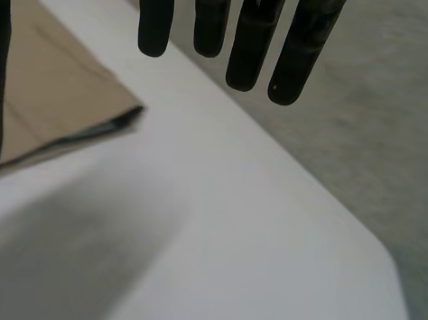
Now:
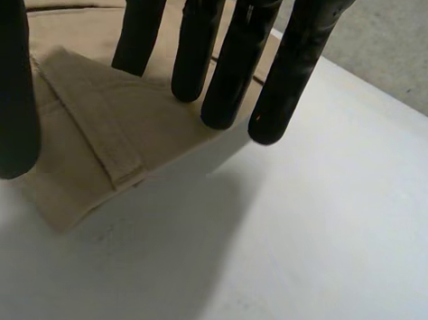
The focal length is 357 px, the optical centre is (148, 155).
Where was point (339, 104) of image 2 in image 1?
[243, 152]
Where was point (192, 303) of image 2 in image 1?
[93, 283]
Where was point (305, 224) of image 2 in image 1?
[188, 240]
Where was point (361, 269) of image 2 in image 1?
[219, 277]
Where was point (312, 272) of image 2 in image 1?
[184, 274]
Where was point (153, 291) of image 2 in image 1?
[67, 271]
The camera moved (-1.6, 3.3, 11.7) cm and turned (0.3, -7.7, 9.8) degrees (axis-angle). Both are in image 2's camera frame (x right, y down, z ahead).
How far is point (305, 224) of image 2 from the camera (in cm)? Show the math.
In image 1: (188, 240)
Lens distortion: small
With the camera's turn undone = (188, 240) rotated by (-0.3, 7.7, -9.8) degrees = (252, 232)
Shift in x = 252 − 305 = -53 px
Pixels from centre = 252 − 148 = 104 px
Depth = (focal length × move right − pixels from centre × move ahead) ÷ shift = (357 × (-1.6) − 104 × 11.7) ÷ (-53) = (-571.2 − 1216.8) ÷ (-53) = -1788 ÷ (-53) = 33.7 cm
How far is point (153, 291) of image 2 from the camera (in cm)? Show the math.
In image 1: (67, 271)
Lens distortion: small
With the camera's turn undone = (67, 271) rotated by (-0.3, 7.7, -9.8) degrees = (136, 279)
Shift in x = 136 − 153 = -17 px
Pixels from centre = 136 − 148 = -12 px
Depth = (focal length × move right − pixels from centre × move ahead) ÷ shift = (357 × (-1.6) − (-12) × 11.7) ÷ (-17) = (-571.2 − (-140.4)) ÷ (-17) = -430.8 ÷ (-17) = 25.3 cm
